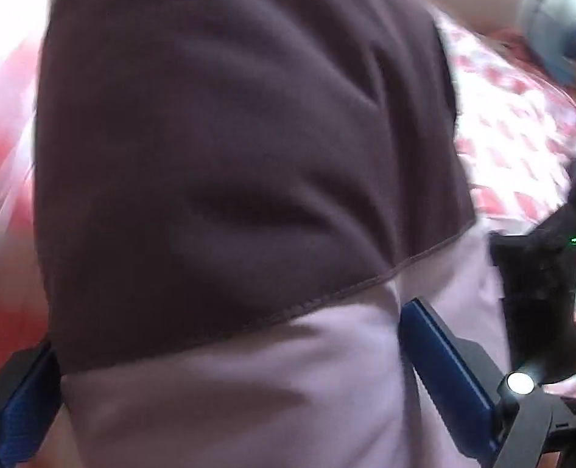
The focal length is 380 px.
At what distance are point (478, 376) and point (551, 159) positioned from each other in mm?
1015

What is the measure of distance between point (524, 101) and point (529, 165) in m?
0.296

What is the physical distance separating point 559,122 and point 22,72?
4.282 ft

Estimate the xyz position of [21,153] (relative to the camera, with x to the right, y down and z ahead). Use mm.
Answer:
(-218, -64, 249)

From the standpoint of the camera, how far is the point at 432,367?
0.096 metres

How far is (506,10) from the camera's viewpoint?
42.34 inches

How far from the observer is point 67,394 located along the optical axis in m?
0.087

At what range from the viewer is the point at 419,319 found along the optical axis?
0.106 metres

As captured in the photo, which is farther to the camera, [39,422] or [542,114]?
[542,114]

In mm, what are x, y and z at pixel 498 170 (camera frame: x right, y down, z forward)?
(428, -119, 671)

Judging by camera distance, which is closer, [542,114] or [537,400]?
[537,400]

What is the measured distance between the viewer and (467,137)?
67.7 centimetres

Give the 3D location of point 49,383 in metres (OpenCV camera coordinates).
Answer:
(-0.062, 0.042, 0.080)

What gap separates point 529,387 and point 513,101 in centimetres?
107.8

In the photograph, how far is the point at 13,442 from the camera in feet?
0.190

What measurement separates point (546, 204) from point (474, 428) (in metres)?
0.826

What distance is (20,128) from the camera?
0.253 m

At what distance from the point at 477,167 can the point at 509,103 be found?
419 mm

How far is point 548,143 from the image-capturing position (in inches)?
33.28

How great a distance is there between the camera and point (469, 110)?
75.0cm
